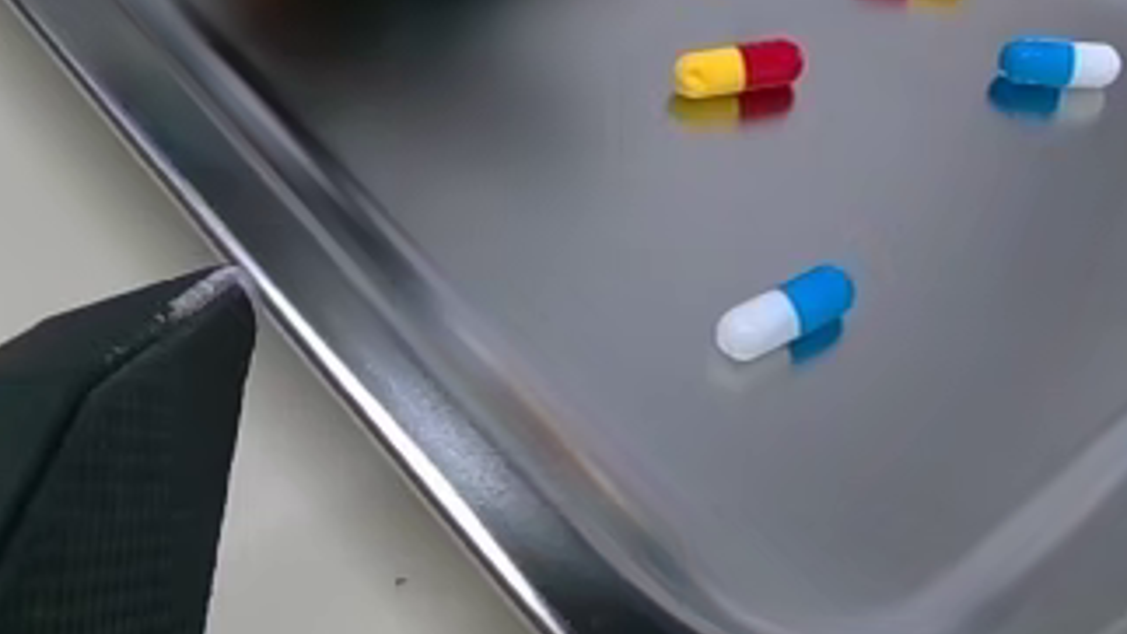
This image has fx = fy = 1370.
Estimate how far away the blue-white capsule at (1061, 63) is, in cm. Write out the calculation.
Physical size ≈ 1.9 cm
Edge pixels: (1003, 57), (1118, 70)
Size in the image = √((1118 - 1003)² + (70 - 57)²) = 116 px
Distance = focal length · physical size / size in the image = 1370 · 1.9 / 116 = 22.4 cm
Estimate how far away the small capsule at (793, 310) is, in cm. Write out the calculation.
Physical size ≈ 2.0 cm
Edge pixels: (719, 348), (847, 284)
Size in the image = √((847 - 719)² + (348 - 284)²) = 143 px
Distance = focal length · physical size / size in the image = 1370 · 2.0 / 143 = 19.2 cm
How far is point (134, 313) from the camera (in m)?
0.088
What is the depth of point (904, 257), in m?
0.195
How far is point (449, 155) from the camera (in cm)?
20.0
